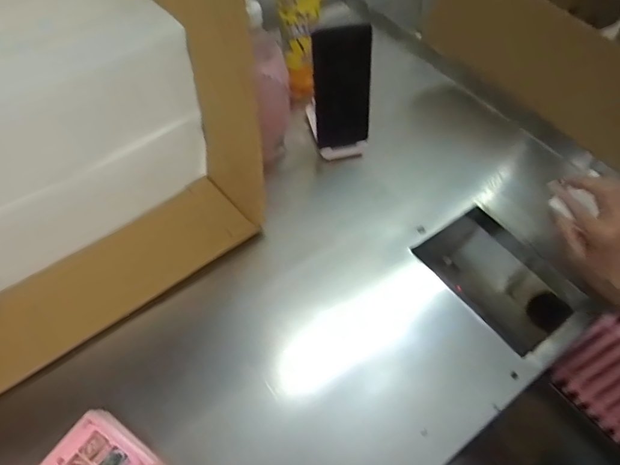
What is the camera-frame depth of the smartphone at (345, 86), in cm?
55.9
